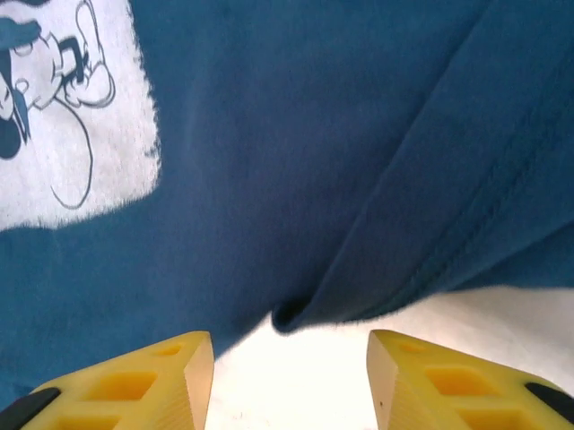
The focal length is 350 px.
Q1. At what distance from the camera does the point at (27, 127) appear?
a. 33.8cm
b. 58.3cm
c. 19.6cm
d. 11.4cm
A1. c

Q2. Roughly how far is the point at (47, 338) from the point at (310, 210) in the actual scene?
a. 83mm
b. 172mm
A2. b

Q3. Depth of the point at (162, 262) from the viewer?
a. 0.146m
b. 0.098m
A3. a

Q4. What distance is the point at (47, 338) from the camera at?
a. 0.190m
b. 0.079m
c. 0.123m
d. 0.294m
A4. a

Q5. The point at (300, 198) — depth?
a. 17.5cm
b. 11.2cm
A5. b

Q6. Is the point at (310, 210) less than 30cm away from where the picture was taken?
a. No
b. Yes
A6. b

